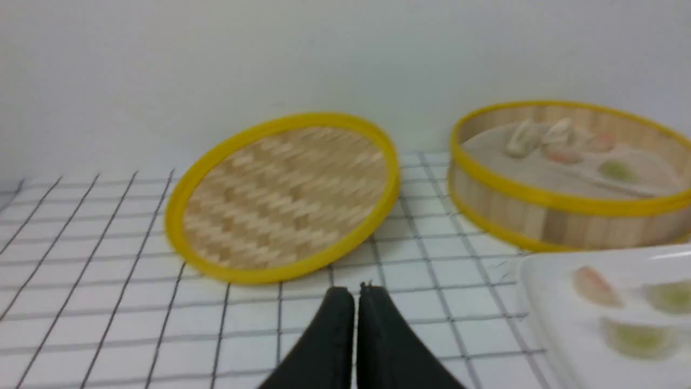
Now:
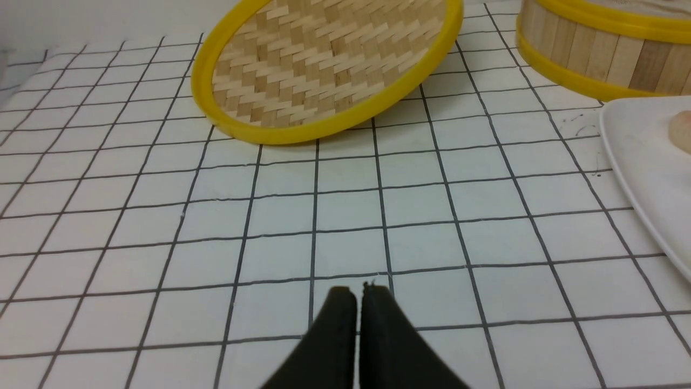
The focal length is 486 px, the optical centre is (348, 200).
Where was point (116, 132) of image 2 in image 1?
[91, 267]
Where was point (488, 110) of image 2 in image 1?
[427, 255]
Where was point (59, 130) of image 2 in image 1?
[36, 263]
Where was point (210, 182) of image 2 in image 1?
[181, 320]
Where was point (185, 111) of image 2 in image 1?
[157, 248]
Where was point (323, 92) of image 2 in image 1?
[284, 235]
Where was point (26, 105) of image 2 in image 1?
[3, 236]
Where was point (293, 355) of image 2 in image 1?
on the gripper
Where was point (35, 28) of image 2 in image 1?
[13, 160]
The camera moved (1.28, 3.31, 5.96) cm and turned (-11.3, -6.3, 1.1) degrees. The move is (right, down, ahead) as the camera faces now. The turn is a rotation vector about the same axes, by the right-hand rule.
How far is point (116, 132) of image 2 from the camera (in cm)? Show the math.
Match in image 1: (91, 267)
Lens distortion: small
Corrected for the turn = (91, 267) rotated by (11.3, 6.3, -1.1) degrees = (158, 174)
Parallax in x = 158 - 116 = 42 px
Pixels from centre = 158 - 348 = -190 px
Depth = (focal length * move right - pixels from centre * move ahead) / parallax = (486 * 1.28 - (-190) * 5.96) / 42 = (622.08 - (-1132.4)) / 42 = 1754.48 / 42 = 41.8 cm
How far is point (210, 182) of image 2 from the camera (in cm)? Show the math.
Match in image 1: (181, 320)
Lens distortion: small
Corrected for the turn = (181, 320) rotated by (11.3, 6.3, -1.1) degrees = (244, 222)
Parallax in y = 222 - 182 = 40 px
Pixels from centre = 222 - 200 = 22 px
Depth = (focal length * move down - pixels from centre * move ahead) / parallax = (486 * 3.31 - 22 * 5.96) / 40 = (1608.66 - 131.12) / 40 = 1477.54 / 40 = 36.9 cm
